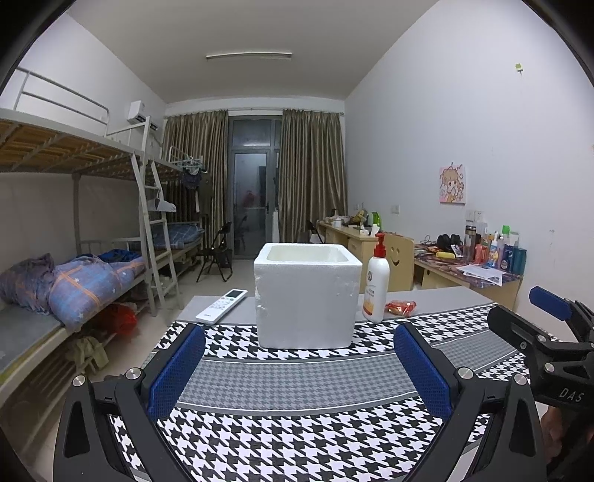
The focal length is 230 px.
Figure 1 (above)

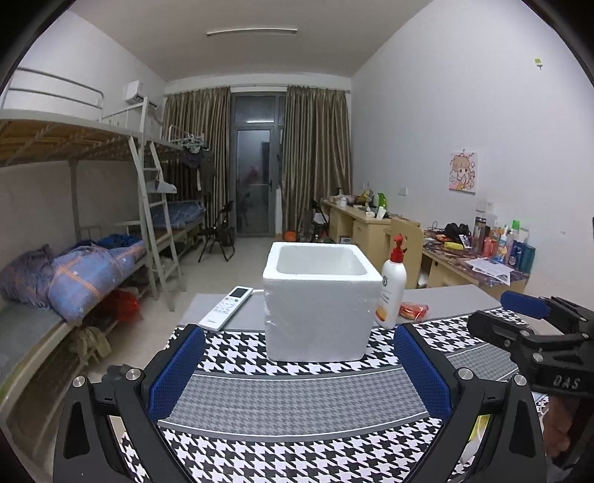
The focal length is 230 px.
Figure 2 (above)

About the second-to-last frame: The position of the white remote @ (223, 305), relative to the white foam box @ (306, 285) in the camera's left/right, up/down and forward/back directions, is 7.5 in left, 2.7 in down and 6.2 in forward.
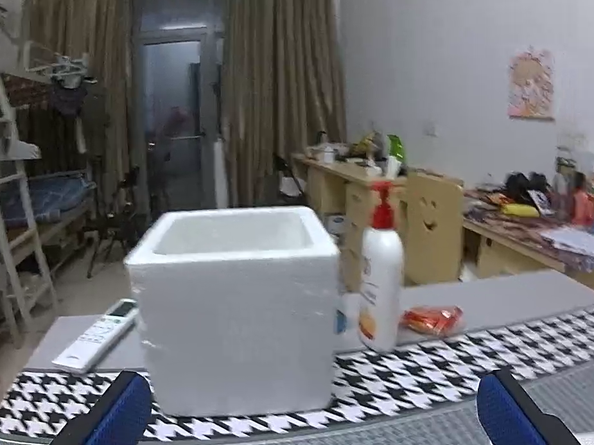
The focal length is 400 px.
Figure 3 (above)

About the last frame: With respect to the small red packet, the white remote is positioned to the left in the frame.
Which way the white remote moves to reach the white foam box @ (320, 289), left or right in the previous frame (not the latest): right.
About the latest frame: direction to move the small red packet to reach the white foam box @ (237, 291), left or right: left
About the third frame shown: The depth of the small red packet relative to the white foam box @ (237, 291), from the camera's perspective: farther.
